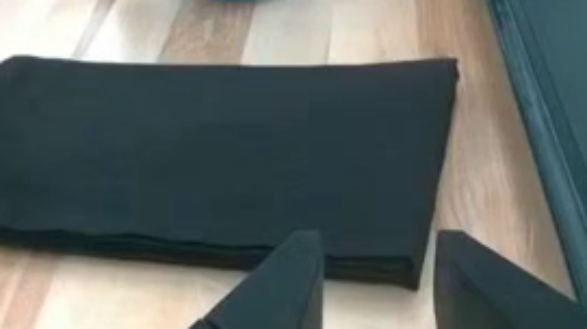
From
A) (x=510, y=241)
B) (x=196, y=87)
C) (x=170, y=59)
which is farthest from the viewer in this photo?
(x=170, y=59)

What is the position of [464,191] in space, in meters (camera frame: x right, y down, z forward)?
(0.063, 0.010, 0.260)

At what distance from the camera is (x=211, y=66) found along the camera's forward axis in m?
0.344

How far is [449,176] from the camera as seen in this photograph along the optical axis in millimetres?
267

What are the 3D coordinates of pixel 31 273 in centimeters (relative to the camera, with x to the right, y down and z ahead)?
(-9.7, 4.0, 26.5)

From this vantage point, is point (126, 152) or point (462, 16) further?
point (462, 16)

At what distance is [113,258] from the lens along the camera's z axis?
264 mm

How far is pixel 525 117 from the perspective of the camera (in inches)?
10.38

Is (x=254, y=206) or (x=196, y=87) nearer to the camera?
(x=254, y=206)

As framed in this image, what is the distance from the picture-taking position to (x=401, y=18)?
0.356 metres

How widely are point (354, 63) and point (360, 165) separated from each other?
7.9cm

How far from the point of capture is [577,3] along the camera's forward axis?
337 millimetres

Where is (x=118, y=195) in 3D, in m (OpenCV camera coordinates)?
(-0.069, 0.012, 0.279)

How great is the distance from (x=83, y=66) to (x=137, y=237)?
134mm

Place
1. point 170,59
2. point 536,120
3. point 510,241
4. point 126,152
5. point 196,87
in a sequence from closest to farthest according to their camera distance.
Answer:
1. point 510,241
2. point 536,120
3. point 126,152
4. point 196,87
5. point 170,59

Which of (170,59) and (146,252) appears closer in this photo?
(146,252)

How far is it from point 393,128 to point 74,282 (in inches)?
5.31

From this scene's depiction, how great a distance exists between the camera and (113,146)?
0.304 metres

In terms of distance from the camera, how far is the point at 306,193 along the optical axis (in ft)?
0.865

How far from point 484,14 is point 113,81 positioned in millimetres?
187

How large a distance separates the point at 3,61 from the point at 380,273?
0.242 m

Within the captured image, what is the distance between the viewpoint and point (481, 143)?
277 mm

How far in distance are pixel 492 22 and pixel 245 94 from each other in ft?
0.386
